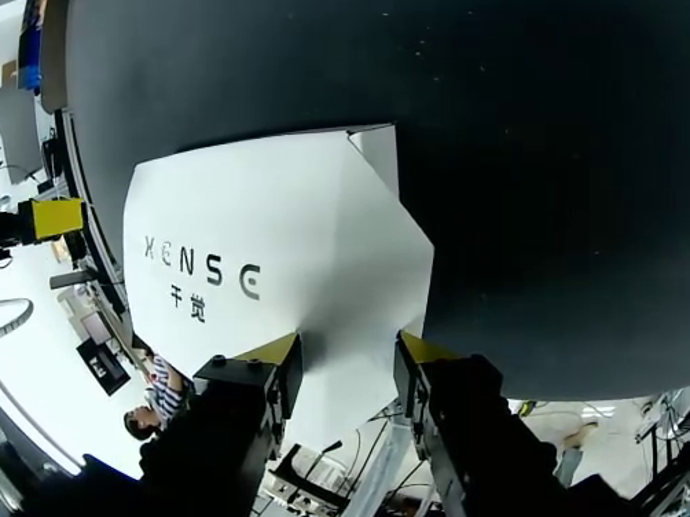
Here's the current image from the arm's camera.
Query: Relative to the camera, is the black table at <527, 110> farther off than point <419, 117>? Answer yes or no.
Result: No
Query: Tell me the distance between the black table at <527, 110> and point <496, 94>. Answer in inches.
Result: 0.6 inches
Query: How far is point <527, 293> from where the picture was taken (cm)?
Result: 12.7 centimeters
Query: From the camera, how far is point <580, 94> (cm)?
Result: 7.4 centimeters
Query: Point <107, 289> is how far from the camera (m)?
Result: 0.969 meters
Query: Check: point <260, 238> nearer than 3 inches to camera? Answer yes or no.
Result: No
